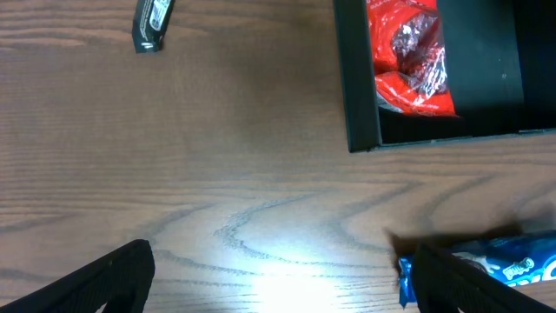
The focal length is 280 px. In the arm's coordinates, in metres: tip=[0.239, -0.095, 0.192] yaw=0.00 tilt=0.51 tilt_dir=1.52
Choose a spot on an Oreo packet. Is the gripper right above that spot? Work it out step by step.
Oreo packet: pixel (155, 14)
Where the gripper would land: (272, 199)
Gap right in the image ≈ -0.120 m
Gap up in the image ≈ 0.185 m
Image right, in the arm's axes = (cos(yaw), sin(yaw)) = (cos(0.00), sin(0.00)) = (1.000, 0.000)
Image up, in the arm's axes = (-sin(yaw), cos(yaw)) = (0.000, 1.000)
Move = gap right · image right + gap up · image up = -0.120 · (1.000, 0.000) + 0.185 · (0.000, 1.000) = (-0.120, 0.185) m
Goal = tip + move = (0.239, -0.095) + (-0.120, 0.185) = (0.119, 0.090) m
Length of the move = √((-0.120)² + 0.185²) = 0.221 m
Lined up (within 0.02 m)? 0.221 ≥ 0.02, so no
